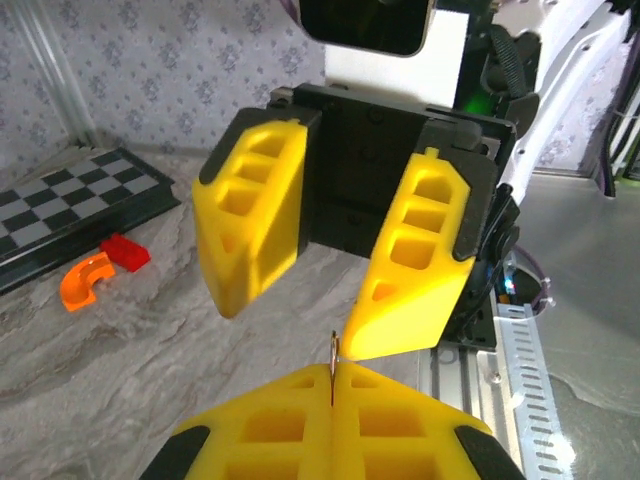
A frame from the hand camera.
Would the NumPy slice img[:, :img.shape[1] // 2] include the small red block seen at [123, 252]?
Yes
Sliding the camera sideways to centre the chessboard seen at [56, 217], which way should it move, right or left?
Left
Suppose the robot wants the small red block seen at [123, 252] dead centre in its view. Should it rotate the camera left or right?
Left
